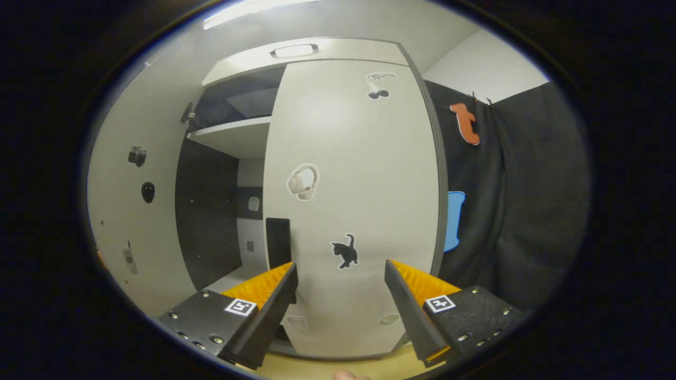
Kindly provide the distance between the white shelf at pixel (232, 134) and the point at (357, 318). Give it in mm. Roughly 471 mm.
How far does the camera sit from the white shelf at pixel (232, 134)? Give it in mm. Roughly 293 mm.
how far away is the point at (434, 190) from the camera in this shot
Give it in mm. Roughly 223 mm.
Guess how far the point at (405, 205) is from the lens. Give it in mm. Roughly 220 mm.
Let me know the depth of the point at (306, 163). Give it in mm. Roughly 218 mm.
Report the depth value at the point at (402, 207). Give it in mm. Roughly 220 mm.
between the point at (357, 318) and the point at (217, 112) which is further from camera The point at (217, 112).
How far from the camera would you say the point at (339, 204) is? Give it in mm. Roughly 217 mm.
